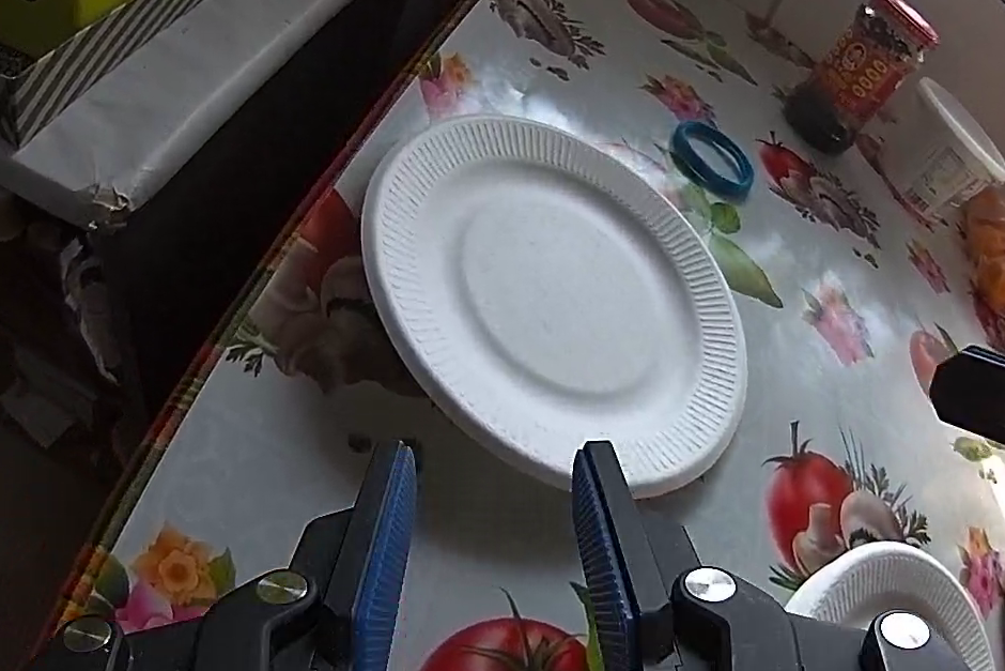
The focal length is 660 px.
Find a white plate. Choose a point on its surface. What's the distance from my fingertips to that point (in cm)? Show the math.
Where the fingertips would meet: at (485, 467), depth ≈ 13.1 cm
White plate: at (542, 288), depth ≈ 26.1 cm
Ahead = object depth - fingertip depth = 26.1 - 13.1 = 13.0 cm
Right of the fingertips ≈ 2.2 cm
Down from the fingertips ≈ -3.8 cm
Total distance = sqrt(ahead^2 + right^2 + down^2) = sqrt(13.0^2 + 2.2^2 + (-3.8)^2) = 13.7 cm
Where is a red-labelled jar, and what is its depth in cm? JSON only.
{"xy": [886, 37], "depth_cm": 38.7}
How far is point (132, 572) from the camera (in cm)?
15.2
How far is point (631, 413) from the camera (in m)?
0.24
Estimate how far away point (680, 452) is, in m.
0.23
